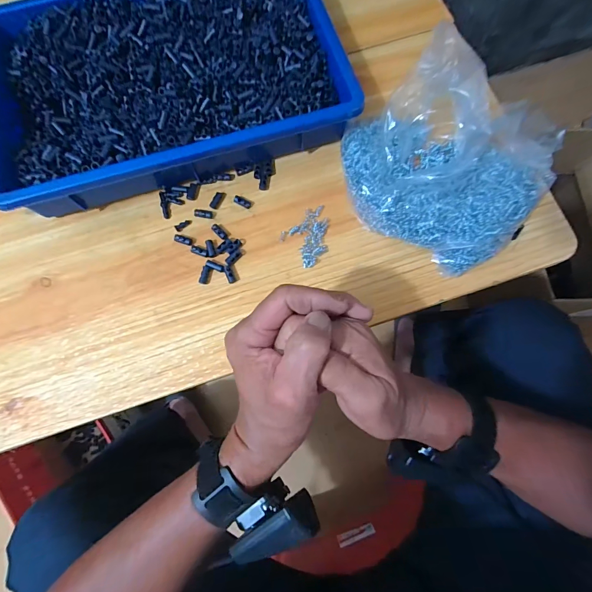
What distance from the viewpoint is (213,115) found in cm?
35.6

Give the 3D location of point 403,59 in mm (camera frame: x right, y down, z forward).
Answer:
(129, -285, 406)

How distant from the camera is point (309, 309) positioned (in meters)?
0.232

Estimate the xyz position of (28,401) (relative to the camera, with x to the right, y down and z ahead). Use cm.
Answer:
(-26.2, 10.4, 33.0)

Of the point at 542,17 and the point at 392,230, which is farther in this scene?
the point at 542,17

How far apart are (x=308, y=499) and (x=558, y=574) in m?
0.280

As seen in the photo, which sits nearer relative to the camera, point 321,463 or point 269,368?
point 269,368

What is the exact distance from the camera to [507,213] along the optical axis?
1.058 ft

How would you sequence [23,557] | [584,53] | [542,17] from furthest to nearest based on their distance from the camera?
[584,53] > [542,17] > [23,557]

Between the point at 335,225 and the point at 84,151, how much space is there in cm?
26.2

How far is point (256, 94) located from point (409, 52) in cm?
20.4

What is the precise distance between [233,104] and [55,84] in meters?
0.203

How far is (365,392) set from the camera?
0.693ft

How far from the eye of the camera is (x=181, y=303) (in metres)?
0.350

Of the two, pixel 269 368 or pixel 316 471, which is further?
pixel 316 471

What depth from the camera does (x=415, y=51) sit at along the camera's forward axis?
1.331 ft

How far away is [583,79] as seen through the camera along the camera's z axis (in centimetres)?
116.7

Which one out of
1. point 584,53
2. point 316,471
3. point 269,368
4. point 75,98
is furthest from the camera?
point 584,53

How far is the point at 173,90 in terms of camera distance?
357 mm

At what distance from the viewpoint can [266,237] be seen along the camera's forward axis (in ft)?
1.198

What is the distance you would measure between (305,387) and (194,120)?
0.301 m

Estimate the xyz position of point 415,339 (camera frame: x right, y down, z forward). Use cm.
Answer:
(24.0, 8.7, 67.4)

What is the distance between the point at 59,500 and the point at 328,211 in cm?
41.2
